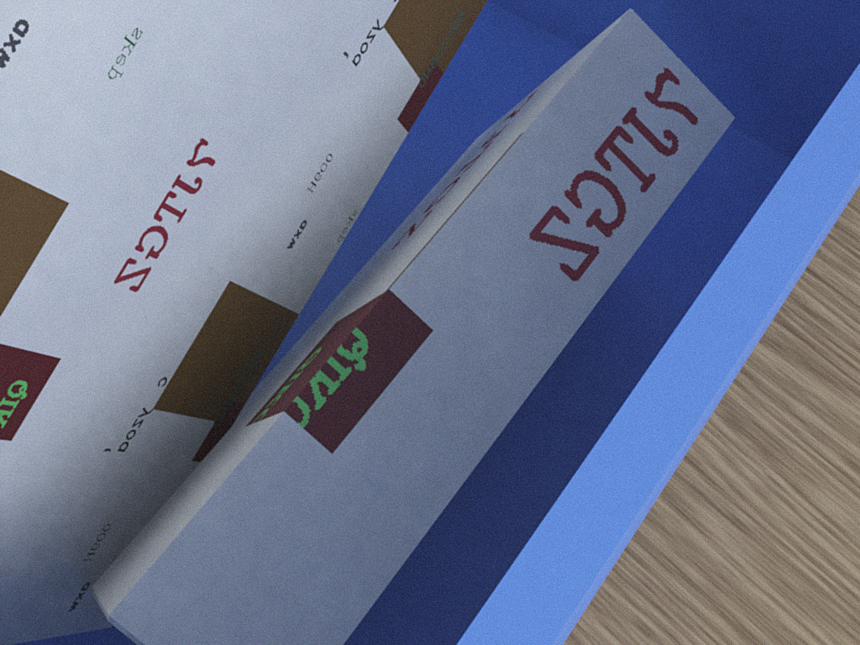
Q1. What distance separates the box at (419, 361) from the camera in cm? Number only.
A1. 19.5

Q2. How far is the box at (419, 361) located from point (430, 378) in cm? Number only.
A2. 0.4

Q3. which one is more distant point (637, 403) or point (430, 378)
A3. point (430, 378)

Q4. What is the Euclidean distance between point (56, 514) and point (518, 545) in cm? Number only.
A4. 12.2

Q5. how much further back is point (63, 271) compared to point (650, 464)
(Unit: cm) Number only.
A5. 6.3

Q6. Which is the more distant of point (56, 514) and point (518, 545)?
A6. point (518, 545)

Q7. Distance from point (637, 403) to point (333, 330) in cm? Number only.
A7. 12.3

Q8. Checking: how far is point (333, 330) from my camera right now in cm? Number only.
A8. 22.1

